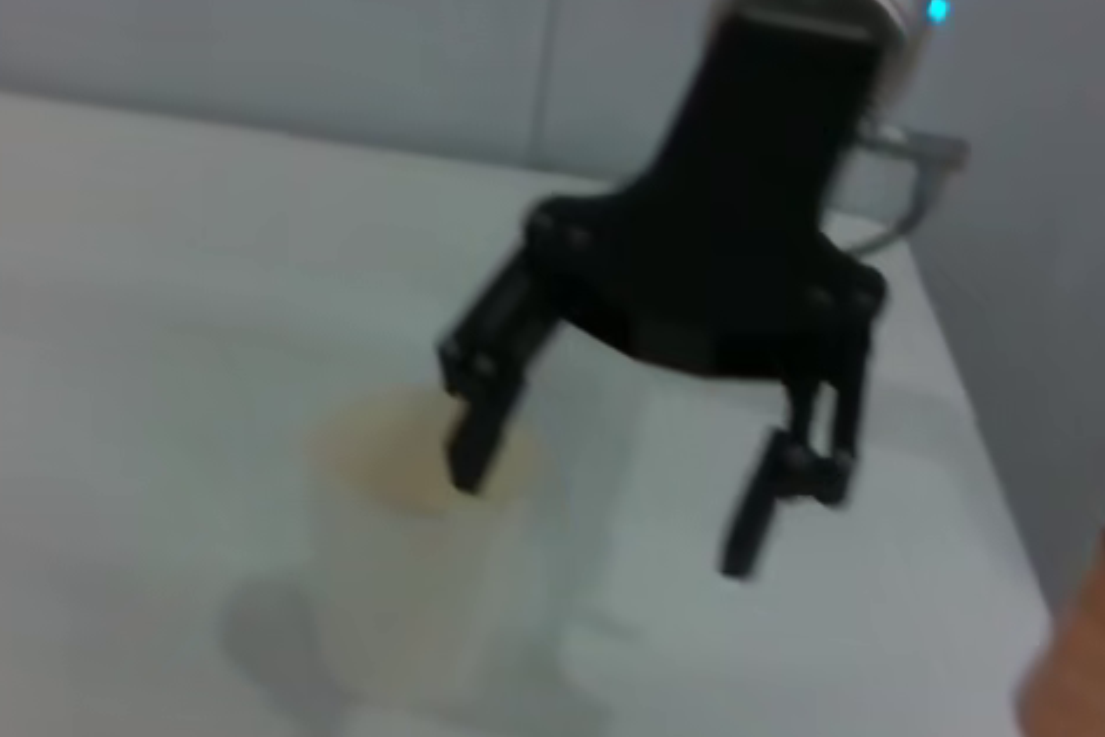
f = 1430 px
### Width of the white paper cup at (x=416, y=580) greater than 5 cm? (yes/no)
Yes

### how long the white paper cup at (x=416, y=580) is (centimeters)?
9.6

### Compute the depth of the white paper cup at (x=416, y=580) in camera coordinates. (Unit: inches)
15.7

